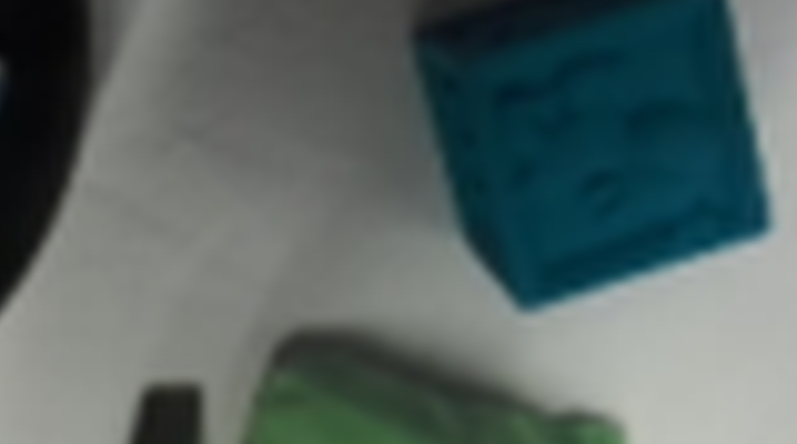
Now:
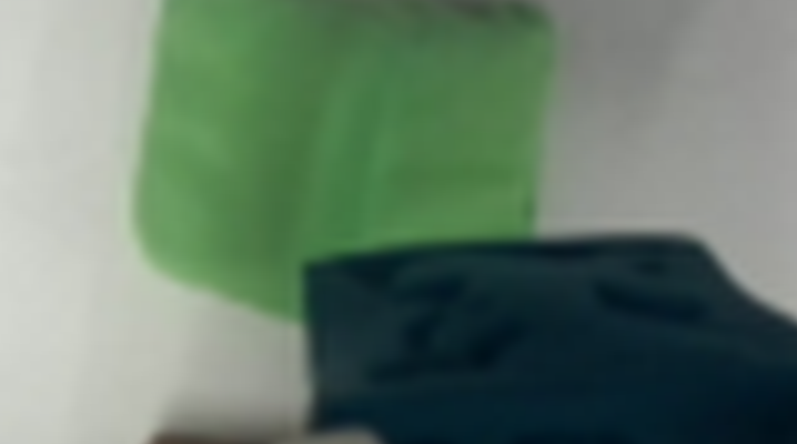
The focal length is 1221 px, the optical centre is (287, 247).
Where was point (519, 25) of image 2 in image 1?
out of view
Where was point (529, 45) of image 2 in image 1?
out of view
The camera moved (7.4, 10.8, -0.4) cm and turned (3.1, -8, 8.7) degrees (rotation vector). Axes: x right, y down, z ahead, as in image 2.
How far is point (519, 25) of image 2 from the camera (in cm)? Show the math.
Match in image 1: out of view, so can't triangulate
Depth by eye ≈ 29.3 cm
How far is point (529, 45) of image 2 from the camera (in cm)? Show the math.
Match in image 1: out of view, so can't triangulate
Depth by eye ≈ 29.3 cm
